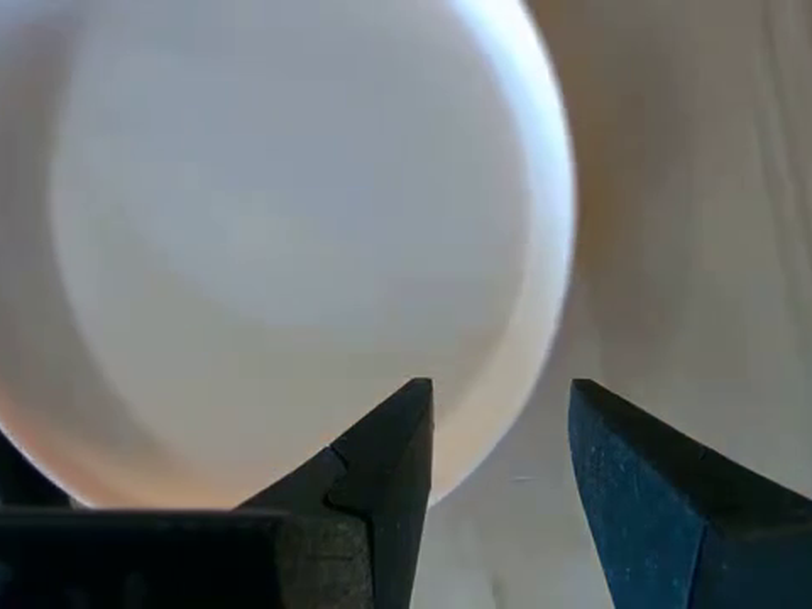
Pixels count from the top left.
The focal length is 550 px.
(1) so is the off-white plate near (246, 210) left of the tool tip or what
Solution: Yes
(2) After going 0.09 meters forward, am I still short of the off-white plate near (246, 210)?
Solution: No
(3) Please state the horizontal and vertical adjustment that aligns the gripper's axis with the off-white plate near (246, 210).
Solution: Left by 0.072 meters, up by 0.028 meters
